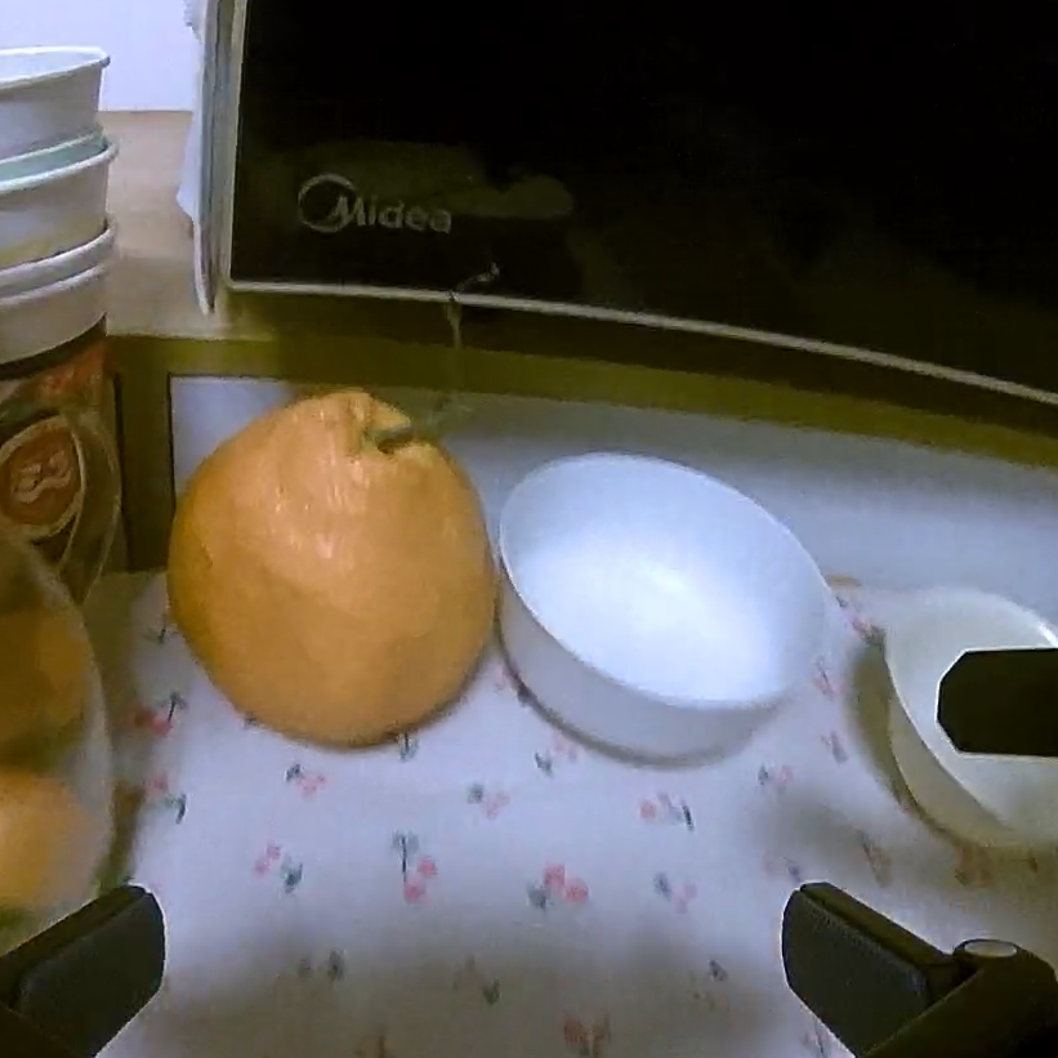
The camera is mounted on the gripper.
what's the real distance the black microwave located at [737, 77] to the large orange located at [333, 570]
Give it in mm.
162 mm.
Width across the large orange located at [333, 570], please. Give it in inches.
3.5 in.
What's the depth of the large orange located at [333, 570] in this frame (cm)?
23.5 cm.
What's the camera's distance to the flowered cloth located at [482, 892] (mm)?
259 mm.
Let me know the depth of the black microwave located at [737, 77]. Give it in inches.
7.8 in.
